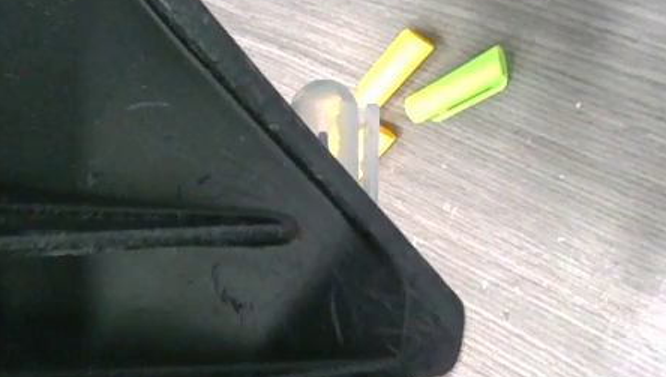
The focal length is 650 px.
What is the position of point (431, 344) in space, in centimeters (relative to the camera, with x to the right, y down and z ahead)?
(1.5, 2.4, 9.9)

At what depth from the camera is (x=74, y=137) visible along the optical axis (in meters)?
0.08

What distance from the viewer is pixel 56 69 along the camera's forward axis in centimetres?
7.4

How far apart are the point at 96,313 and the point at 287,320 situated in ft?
0.08

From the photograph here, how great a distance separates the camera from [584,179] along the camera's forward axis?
0.767 ft

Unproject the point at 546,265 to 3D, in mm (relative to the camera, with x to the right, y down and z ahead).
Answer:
(82, 30, 247)

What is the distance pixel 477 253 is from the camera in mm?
261

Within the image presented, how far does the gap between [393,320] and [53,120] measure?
0.174 ft

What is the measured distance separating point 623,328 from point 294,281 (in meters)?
0.19

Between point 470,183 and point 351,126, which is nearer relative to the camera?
point 351,126

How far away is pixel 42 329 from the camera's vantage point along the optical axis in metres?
0.08

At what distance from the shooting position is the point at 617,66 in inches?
8.75

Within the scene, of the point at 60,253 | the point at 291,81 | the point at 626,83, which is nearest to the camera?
the point at 60,253

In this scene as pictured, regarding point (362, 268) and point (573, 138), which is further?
point (573, 138)

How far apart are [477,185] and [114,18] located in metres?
0.20

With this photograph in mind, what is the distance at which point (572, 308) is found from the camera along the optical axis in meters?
0.24

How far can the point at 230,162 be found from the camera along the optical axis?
8.2 cm

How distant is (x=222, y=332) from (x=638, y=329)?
0.642ft

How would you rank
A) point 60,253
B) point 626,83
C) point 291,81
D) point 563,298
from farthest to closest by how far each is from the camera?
point 291,81 > point 563,298 > point 626,83 > point 60,253

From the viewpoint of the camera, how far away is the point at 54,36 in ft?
0.24

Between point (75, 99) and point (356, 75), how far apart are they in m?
0.21

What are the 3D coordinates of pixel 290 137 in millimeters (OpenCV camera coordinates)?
(-5, -6, 84)

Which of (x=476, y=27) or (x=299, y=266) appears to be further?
(x=476, y=27)
